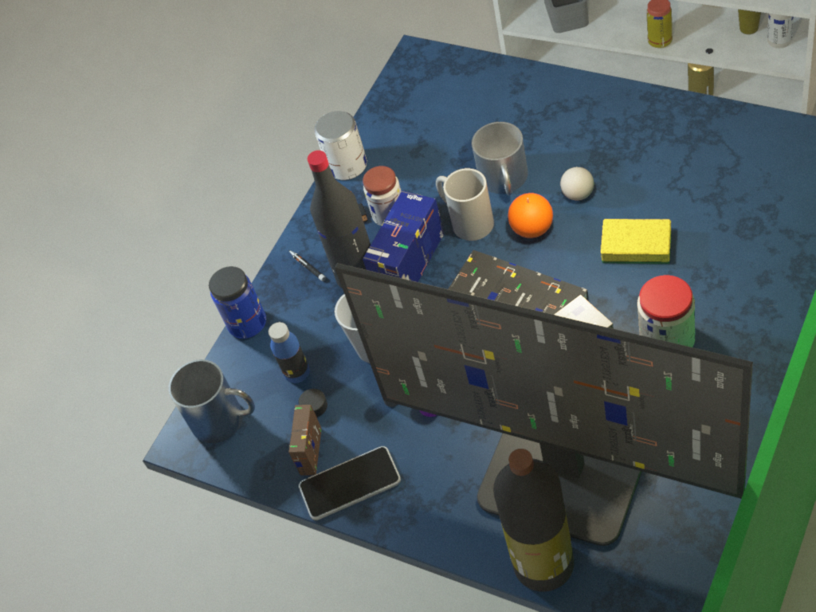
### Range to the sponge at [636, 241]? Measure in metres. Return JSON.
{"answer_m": 2.2}

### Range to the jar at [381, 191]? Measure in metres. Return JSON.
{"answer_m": 2.2}

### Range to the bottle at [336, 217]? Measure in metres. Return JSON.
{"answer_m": 2.1}

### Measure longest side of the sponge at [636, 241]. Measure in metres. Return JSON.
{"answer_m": 0.1}

